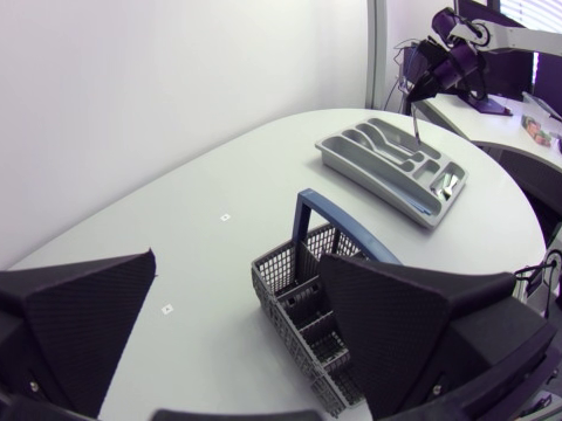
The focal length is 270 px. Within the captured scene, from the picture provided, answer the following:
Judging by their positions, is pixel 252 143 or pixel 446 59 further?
pixel 252 143

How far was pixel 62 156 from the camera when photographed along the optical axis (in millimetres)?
455

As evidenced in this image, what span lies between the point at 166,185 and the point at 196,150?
15.9 centimetres

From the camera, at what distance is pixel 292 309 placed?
0.33 meters

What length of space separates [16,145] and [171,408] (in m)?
0.61

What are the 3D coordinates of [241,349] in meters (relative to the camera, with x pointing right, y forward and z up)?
(-0.051, 0.355, -0.208)

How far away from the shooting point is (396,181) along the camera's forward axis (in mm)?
600

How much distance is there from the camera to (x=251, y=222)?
54.6 cm

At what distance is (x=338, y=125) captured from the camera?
857mm

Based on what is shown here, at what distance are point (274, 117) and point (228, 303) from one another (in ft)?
2.35

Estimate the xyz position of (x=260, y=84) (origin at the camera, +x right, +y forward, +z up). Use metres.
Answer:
(-0.057, 0.808, 0.415)

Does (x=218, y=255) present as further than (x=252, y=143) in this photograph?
No

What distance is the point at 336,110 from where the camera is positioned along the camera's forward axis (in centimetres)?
95.3

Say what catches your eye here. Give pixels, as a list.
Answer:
- basket [323, 305]

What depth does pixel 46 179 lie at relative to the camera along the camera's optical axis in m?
0.44

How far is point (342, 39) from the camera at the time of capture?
1010 millimetres

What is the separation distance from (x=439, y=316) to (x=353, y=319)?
42 millimetres
